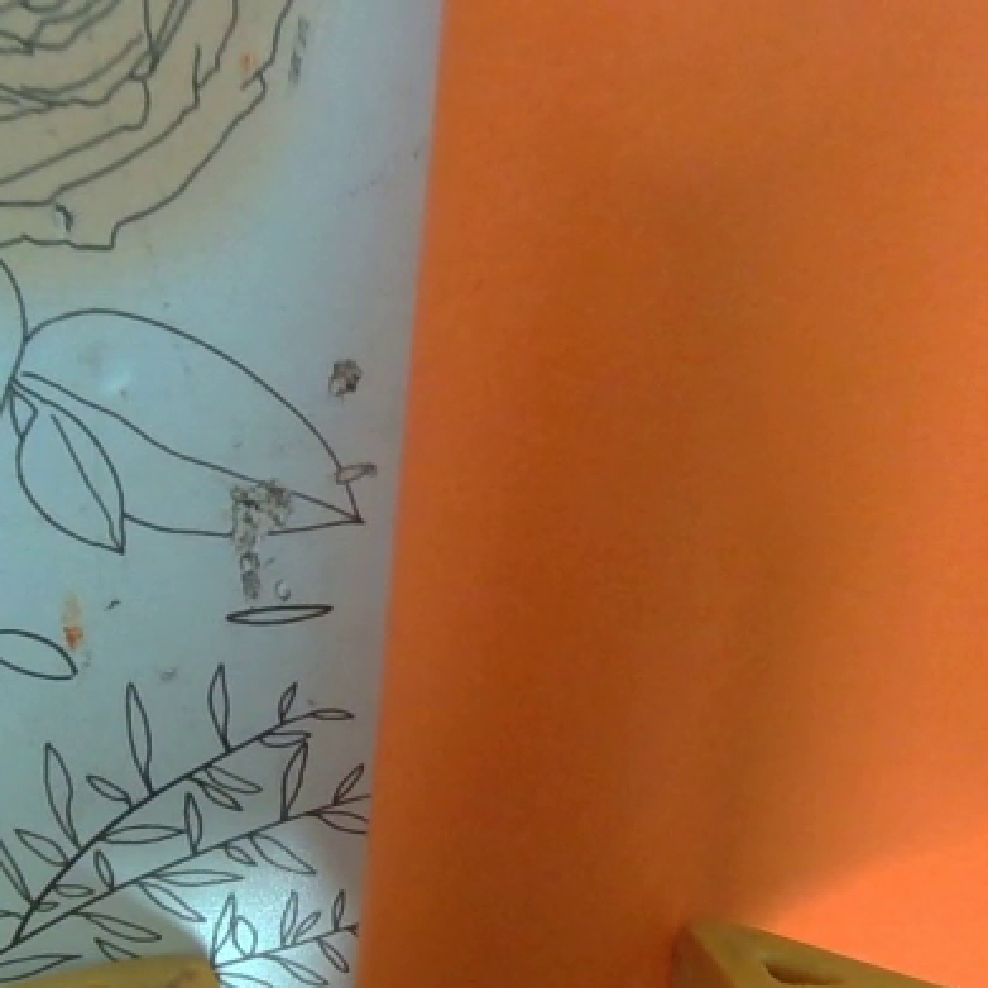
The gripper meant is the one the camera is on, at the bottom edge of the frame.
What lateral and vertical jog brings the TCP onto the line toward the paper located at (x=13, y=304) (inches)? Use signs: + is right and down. [-1.1, -2.4]
